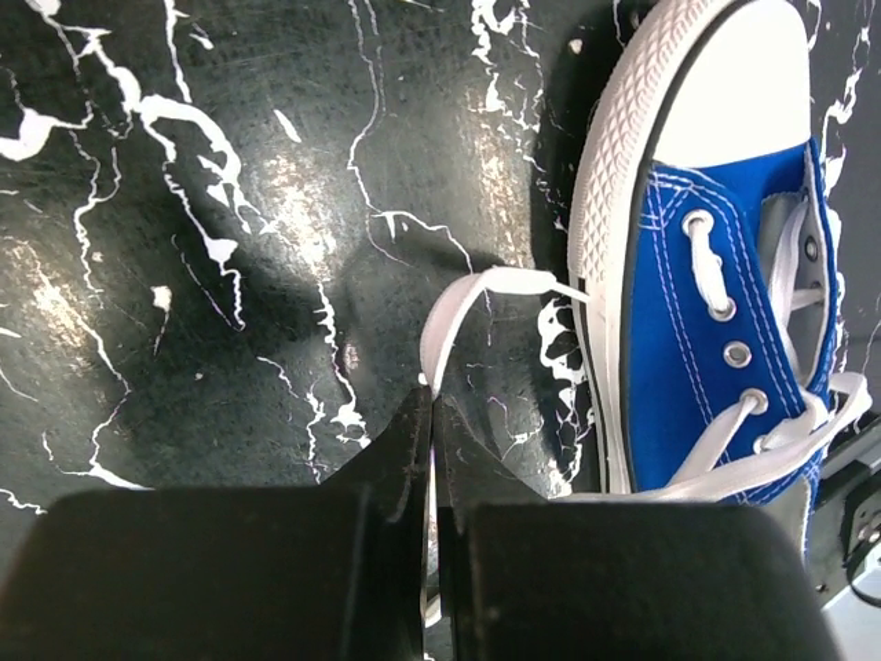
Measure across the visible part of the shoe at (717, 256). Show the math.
True size: about 15.7 cm
Endpoints: (602, 455), (809, 100)
Size in pixels = sqrt((809 - 602)^2 + (455 - 100)^2) = 411 px
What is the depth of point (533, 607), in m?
0.030
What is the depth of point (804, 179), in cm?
18.2
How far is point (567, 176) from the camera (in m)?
0.196
